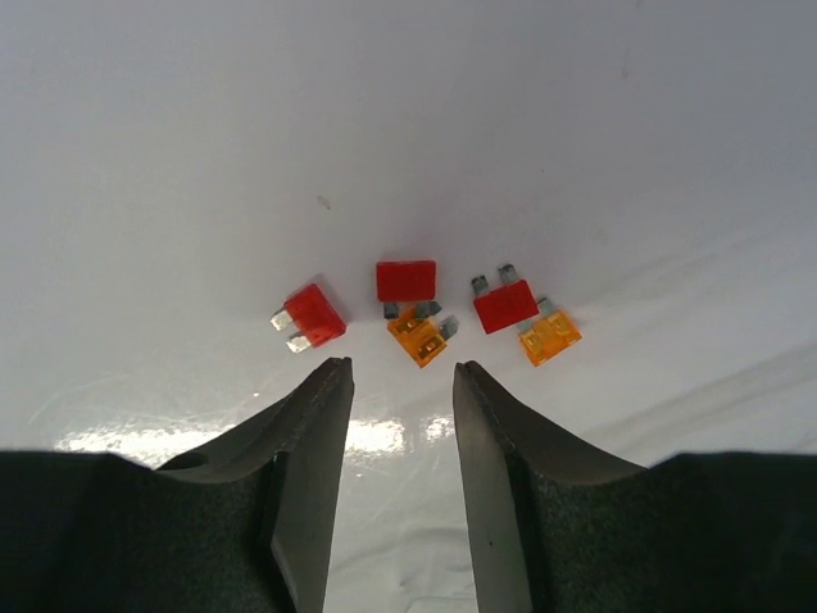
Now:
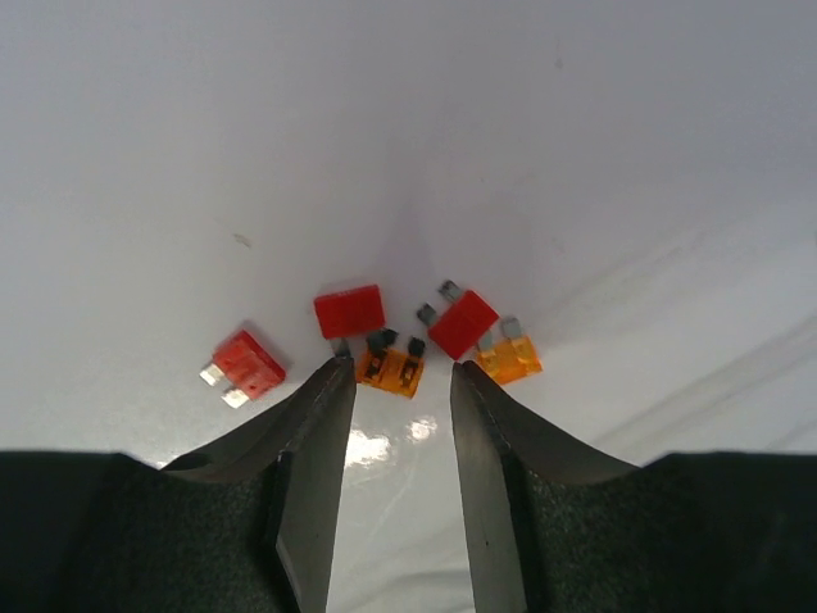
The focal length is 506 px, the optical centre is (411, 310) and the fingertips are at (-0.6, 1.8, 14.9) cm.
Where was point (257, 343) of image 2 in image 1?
[324, 296]
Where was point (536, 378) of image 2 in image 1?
[575, 350]
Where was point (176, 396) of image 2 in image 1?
[247, 336]
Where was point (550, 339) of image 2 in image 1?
[587, 322]
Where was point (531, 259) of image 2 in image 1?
[575, 249]
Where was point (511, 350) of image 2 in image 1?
[548, 326]
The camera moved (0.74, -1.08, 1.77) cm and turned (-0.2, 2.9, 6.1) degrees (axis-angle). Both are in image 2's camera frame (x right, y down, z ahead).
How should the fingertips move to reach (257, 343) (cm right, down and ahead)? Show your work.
Same point in image 1: (324, 296)
Lens distortion: small
Corrected for the turn = (324, 296) rotated by (0.2, -2.9, -6.1) degrees = (296, 305)
Shift in x = 296 - 257 = 39 px
Pixels from centre = 296 - 411 = -115 px
Depth = (focal length * move right - pixels from centre * move ahead) / shift = (506 * 0.74 - (-115) * 1.77) / 39 = (374.44 - (-203.55)) / 39 = 577.99 / 39 = 14.8 cm
Right of the camera = (x - centre x) * depth / focal length = (257 - 411) * 14.8 / 506 = -4.5 cm
Down from the camera = (y - centre y) * depth / focal length = (343 - 310) * 14.8 / 506 = 1.0 cm
From the fingertips = (right, down, depth) - fingertips = (-4.5, 1.0, 14.8) - (-0.6, 1.8, 14.9) = (-3.9, -0.8, -0.1) cm
Between the fingers? maybe
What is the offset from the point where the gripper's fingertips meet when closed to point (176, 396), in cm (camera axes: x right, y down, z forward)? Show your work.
Same point in image 1: (247, 336)
Lens distortion: small
Corrected for the turn = (247, 336) rotated by (0.2, -2.9, -6.1) degrees = (222, 354)
Shift in x = 222 - 176 = 46 px
Pixels from centre = 222 - 411 = -189 px
Depth = (focal length * move right - pixels from centre * move ahead) / shift = (506 * 0.74 - (-189) * 1.77) / 46 = (374.44 - (-334.53)) / 46 = 708.97 / 46 = 15.4 cm
Right of the camera = (x - centre x) * depth / focal length = (176 - 411) * 15.4 / 506 = -7.2 cm
Down from the camera = (y - centre y) * depth / focal length = (396 - 310) * 15.4 / 506 = 2.6 cm
From the fingertips = (right, down, depth) - fingertips = (-7.2, 2.6, 15.4) - (-0.6, 1.8, 14.9) = (-6.6, 0.8, 0.5) cm
Between the fingers? no
